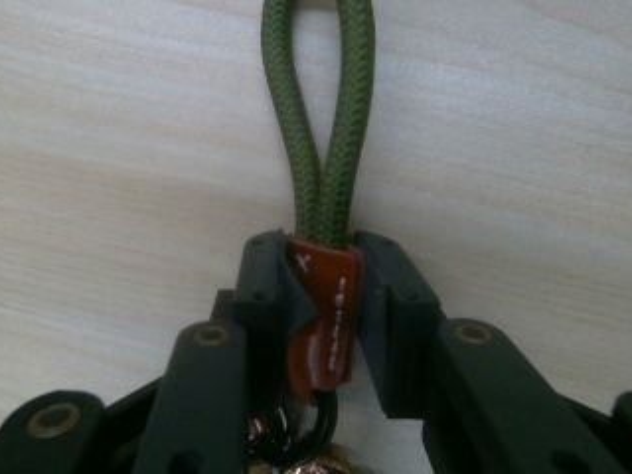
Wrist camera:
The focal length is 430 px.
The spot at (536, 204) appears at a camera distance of 11.1 cm.
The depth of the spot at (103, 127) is 11.8 cm.
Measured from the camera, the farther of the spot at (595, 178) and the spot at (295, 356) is the spot at (595, 178).
